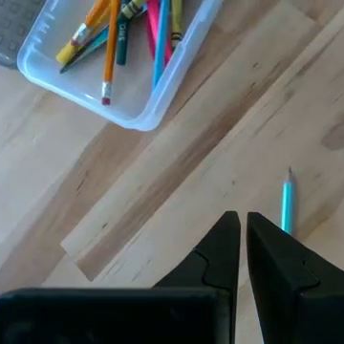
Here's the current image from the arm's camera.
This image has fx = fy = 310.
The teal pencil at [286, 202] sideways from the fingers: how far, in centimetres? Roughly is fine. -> right 4 cm
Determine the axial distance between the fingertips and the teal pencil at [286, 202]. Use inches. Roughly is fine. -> 4 in
